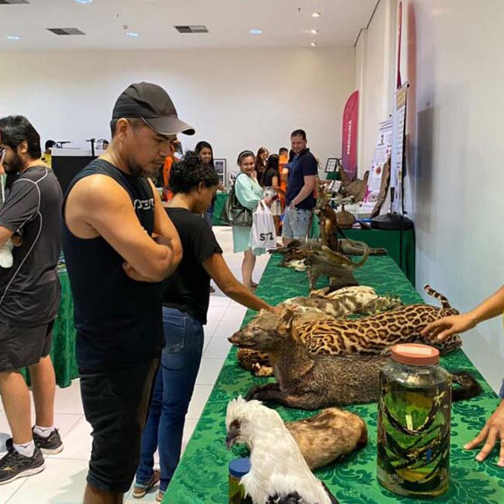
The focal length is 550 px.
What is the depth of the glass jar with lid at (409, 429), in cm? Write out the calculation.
Edges: (414, 343), (414, 496)
Real span ≈ 30.3 cm
Span in the image = 496 - 343 = 153 px
Distance = focal length × real span / span in the image = 550 × 30.3 / 153 = 108.9 cm
